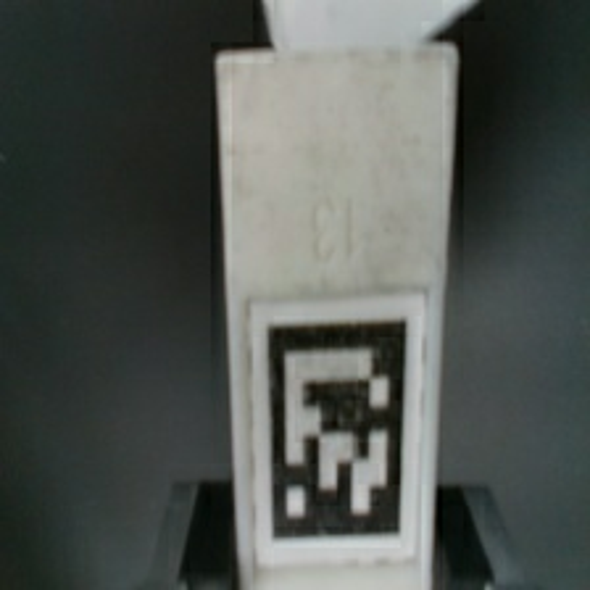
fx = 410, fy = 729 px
the point at (557, 372) depth value: 12.2 cm
further back: the point at (467, 483) or the point at (230, 32): the point at (467, 483)
sensor-to-point at (22, 196) distance: 11.0 cm
depth at the point at (243, 40): 10.3 cm
real distance the point at (467, 483) to the point at (230, 32): 10.1 cm
estimated depth of the point at (488, 180): 11.1 cm
